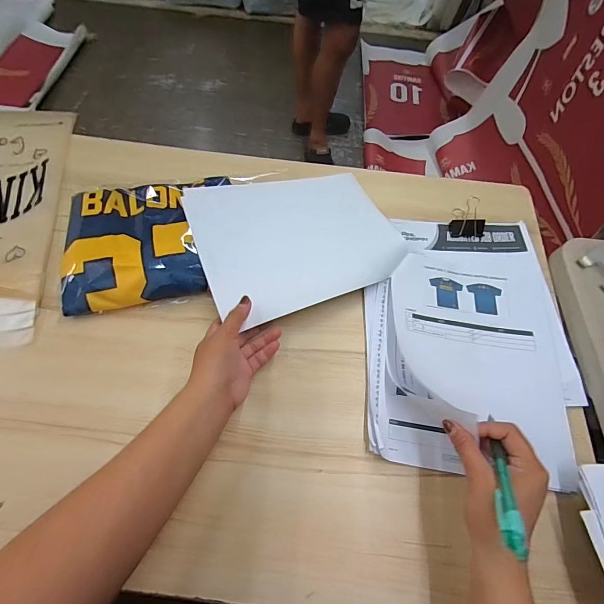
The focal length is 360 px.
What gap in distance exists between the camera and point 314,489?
0.40 meters

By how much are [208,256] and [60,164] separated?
1.069ft

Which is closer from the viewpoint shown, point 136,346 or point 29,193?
point 136,346

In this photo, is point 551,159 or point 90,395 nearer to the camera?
point 90,395

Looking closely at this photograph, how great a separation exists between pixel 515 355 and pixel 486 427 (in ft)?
0.56

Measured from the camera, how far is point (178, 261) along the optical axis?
1.554 feet

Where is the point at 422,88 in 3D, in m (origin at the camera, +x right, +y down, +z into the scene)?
(0.694, -1.228, 2.046)

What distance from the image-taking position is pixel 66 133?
1.999 ft

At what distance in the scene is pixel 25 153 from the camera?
22.82 inches

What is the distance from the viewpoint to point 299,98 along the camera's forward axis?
66.46 inches

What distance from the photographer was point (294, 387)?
441 mm

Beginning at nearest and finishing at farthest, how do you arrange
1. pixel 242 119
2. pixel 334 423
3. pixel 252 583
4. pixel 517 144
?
pixel 252 583, pixel 334 423, pixel 517 144, pixel 242 119

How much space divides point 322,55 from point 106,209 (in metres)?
1.24

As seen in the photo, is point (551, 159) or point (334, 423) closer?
point (334, 423)

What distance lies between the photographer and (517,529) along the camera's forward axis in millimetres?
264

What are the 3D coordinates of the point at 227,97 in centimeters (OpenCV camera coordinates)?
(-38.9, -106.9, 185.8)

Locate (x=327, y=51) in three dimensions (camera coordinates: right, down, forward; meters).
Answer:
(0.097, -0.944, 1.342)

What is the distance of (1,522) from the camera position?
369 mm

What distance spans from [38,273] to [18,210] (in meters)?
0.13

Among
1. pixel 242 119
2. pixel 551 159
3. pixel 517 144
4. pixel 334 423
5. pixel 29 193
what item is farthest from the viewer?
pixel 242 119

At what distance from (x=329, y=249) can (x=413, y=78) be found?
2079 millimetres

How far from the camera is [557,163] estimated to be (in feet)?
3.83

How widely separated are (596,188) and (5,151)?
4.566 ft
